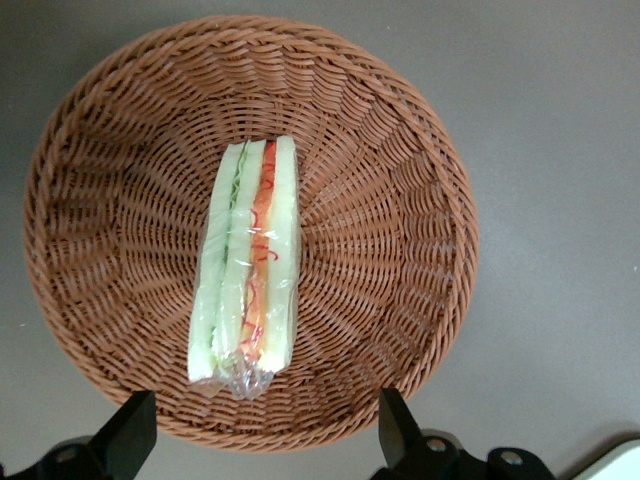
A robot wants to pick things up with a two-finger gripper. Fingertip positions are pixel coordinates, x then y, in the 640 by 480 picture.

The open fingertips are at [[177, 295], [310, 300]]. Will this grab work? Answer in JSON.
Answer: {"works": true}

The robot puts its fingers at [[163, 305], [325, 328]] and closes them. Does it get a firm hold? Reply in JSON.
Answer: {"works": true}

